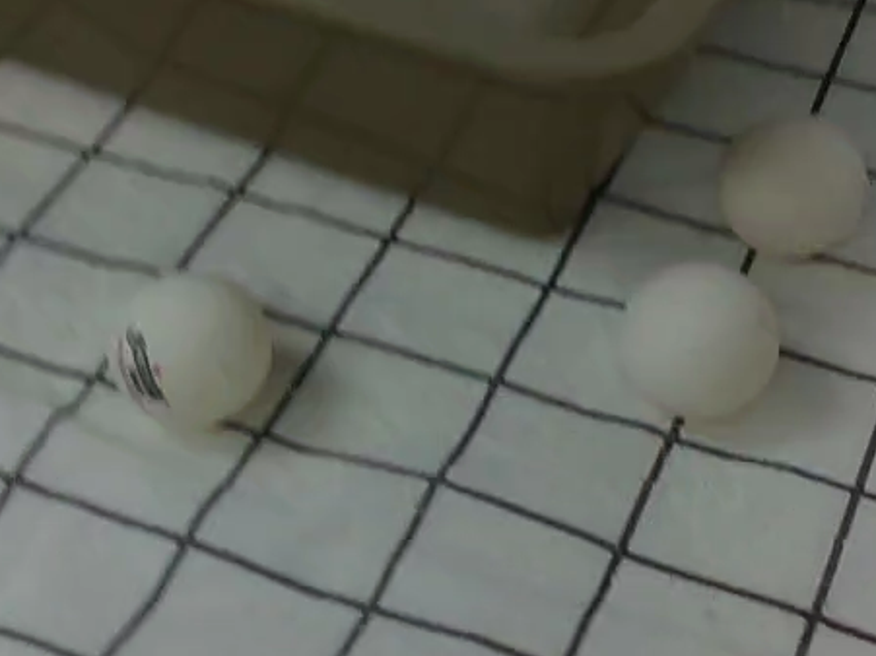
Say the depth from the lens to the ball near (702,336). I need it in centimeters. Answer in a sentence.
The ball near (702,336) appears at a camera distance of 42.4 cm.
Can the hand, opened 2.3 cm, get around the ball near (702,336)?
No.
